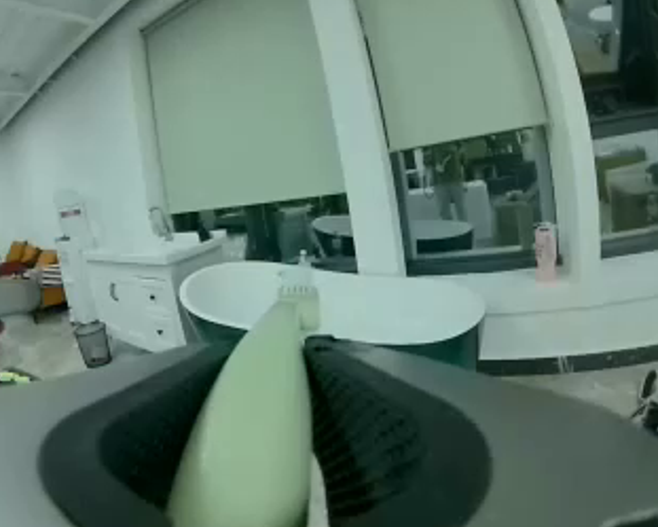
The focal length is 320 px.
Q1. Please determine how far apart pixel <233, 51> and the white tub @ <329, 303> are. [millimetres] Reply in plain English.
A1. The distance from pixel <233, 51> to the white tub @ <329, 303> is 1648 millimetres.

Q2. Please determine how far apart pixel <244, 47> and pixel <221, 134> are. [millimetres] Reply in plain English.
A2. The distance from pixel <244, 47> to pixel <221, 134> is 596 millimetres.

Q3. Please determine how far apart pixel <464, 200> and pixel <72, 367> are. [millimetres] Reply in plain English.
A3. The distance from pixel <464, 200> to pixel <72, 367> is 2775 millimetres.

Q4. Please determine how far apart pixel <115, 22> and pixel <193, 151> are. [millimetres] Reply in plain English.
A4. The distance from pixel <115, 22> to pixel <193, 151> is 1456 millimetres.

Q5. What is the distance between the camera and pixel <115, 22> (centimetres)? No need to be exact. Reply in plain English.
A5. The camera is separated from pixel <115, 22> by 177 centimetres.

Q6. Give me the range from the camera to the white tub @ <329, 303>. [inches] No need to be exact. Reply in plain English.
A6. From the viewpoint of this photo, the white tub @ <329, 303> is 66 inches away.

